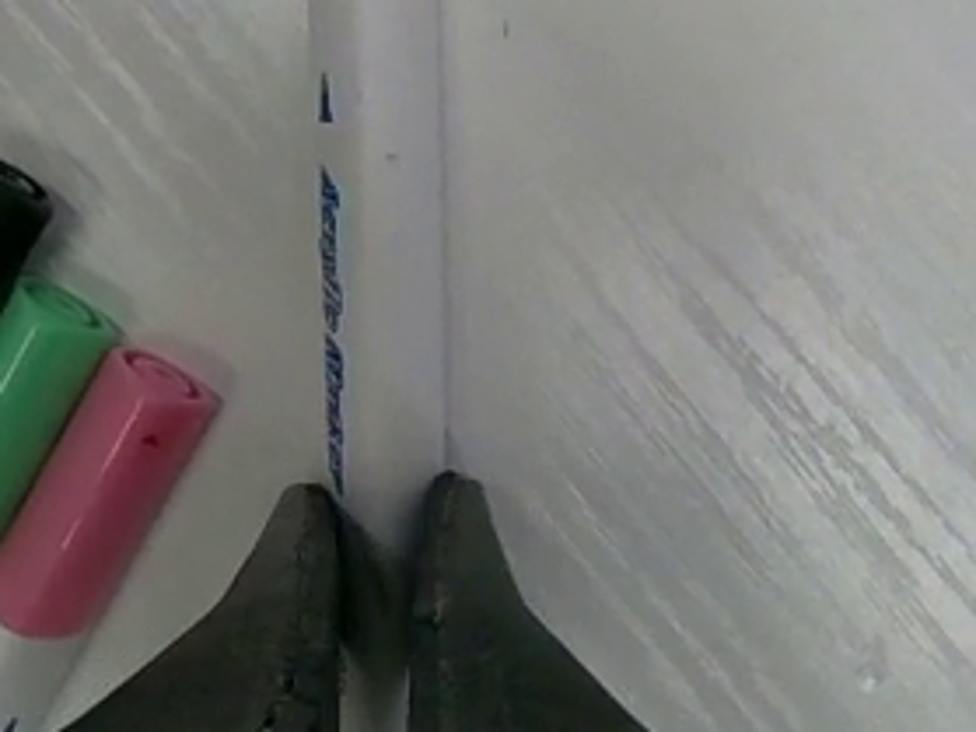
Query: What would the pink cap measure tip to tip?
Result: About 3.3cm
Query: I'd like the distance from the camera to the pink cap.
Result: About 14.1cm
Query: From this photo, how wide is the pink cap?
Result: About 1.3cm
